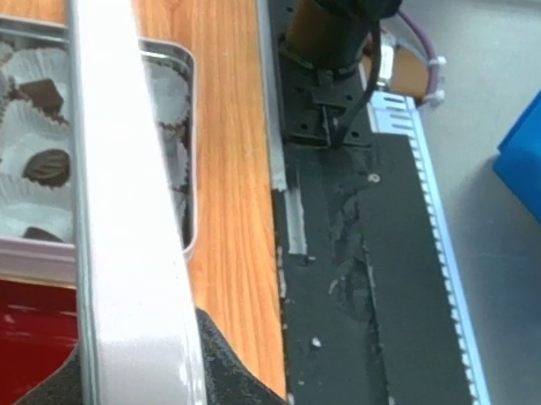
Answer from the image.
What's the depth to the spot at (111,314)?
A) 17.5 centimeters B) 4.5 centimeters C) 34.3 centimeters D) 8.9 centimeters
D
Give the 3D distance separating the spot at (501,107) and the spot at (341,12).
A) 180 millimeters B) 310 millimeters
A
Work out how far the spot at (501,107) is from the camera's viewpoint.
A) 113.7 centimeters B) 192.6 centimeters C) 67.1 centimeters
C
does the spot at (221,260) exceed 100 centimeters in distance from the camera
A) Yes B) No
B
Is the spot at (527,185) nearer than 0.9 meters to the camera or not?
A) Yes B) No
A
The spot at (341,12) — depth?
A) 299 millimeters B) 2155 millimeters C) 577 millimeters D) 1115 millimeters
C
